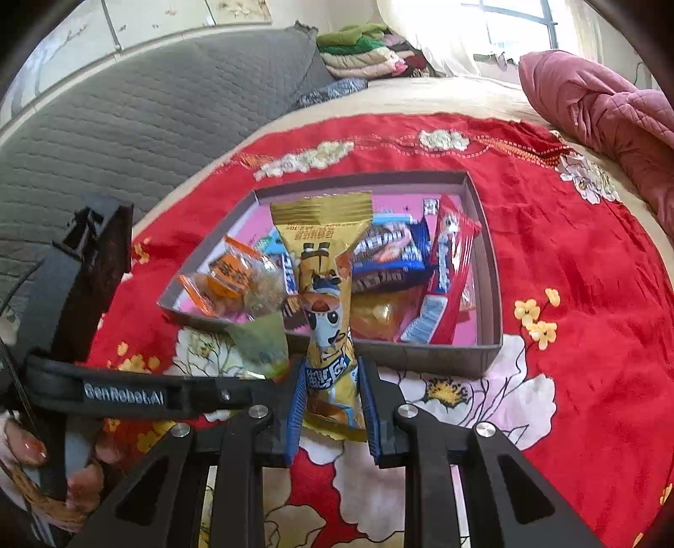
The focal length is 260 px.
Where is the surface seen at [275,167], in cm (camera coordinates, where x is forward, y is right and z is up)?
(46.2, -11.7, 25.4)

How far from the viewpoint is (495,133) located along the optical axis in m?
0.333

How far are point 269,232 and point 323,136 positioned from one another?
1.148 feet

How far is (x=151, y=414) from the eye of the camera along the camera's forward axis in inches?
2.73

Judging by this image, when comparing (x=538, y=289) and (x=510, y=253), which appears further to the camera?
(x=510, y=253)

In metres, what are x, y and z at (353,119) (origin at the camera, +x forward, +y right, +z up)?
(0.536, 0.047, 0.434)

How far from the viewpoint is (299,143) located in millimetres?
524

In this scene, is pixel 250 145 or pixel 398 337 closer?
pixel 398 337

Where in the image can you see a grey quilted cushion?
(139,127)

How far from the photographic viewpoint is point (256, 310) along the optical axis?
19.5 cm

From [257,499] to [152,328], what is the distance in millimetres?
265

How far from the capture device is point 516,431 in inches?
4.10

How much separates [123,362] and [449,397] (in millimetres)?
318

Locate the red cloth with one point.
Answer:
(569, 253)

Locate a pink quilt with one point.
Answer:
(598, 106)

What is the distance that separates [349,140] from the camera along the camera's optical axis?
45.4 centimetres

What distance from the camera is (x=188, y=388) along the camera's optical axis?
0.085 metres

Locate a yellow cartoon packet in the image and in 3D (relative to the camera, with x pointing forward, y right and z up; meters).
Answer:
(327, 287), at (0.087, -0.002, 0.003)

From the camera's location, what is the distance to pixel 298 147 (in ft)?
1.662

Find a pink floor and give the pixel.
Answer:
(465, 333)

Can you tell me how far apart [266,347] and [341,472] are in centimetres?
9.2

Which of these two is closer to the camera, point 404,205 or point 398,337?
point 398,337
